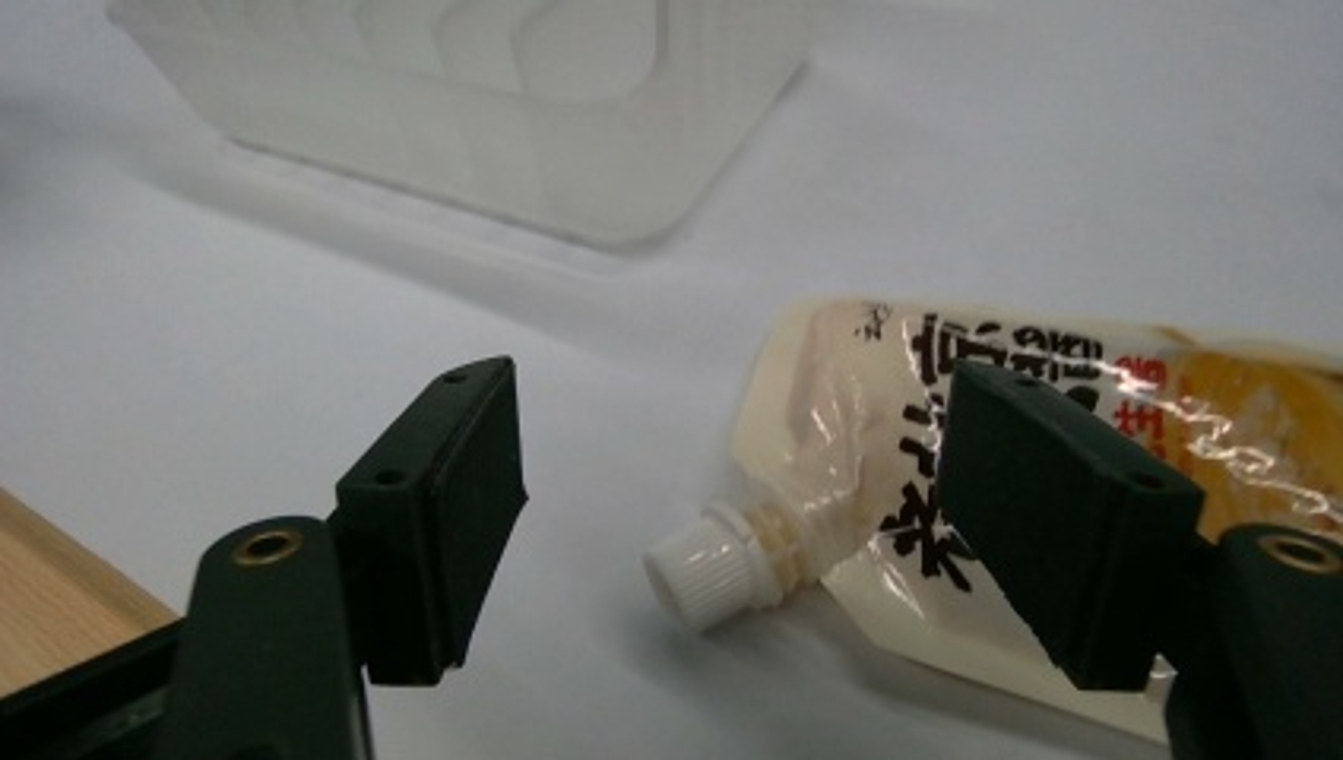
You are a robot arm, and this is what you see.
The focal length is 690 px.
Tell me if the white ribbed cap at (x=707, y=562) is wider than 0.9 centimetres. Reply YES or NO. YES.
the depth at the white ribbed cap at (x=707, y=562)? 12.9 centimetres.
